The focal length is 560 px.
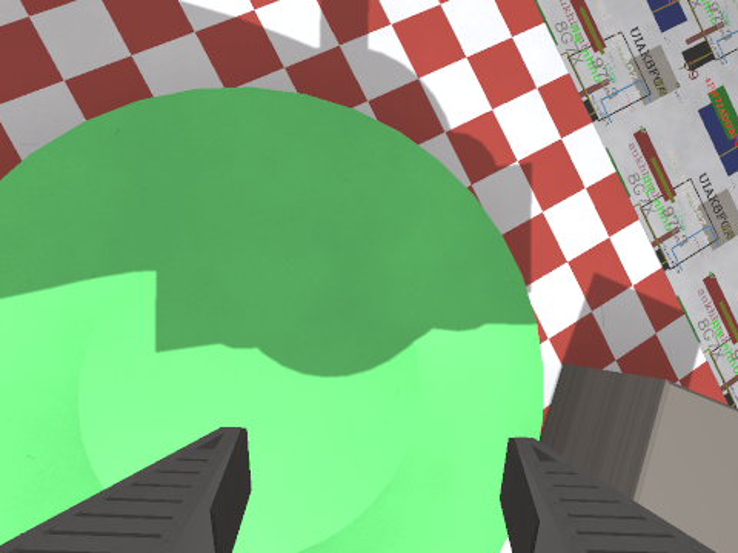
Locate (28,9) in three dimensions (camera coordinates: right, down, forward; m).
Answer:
(-0.102, -0.080, 0.170)

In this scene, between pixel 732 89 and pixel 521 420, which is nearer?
pixel 521 420

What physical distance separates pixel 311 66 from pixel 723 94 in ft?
4.27

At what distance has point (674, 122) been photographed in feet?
3.76

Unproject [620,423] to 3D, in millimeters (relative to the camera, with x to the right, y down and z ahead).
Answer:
(75, 44, 165)

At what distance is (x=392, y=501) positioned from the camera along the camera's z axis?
0.18 m

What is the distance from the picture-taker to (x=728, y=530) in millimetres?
156

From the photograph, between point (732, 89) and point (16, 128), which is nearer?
point (16, 128)

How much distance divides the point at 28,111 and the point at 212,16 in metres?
0.06

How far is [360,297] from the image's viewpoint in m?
0.18

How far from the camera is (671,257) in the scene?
1.12m

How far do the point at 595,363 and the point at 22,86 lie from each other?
21.2cm

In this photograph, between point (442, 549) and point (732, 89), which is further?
point (732, 89)

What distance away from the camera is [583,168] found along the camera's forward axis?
0.696ft

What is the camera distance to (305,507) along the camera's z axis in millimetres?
176

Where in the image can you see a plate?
[217, 320]

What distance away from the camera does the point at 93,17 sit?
0.17m

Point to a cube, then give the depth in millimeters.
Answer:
(678, 455), 153 millimeters

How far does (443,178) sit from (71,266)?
0.11 m
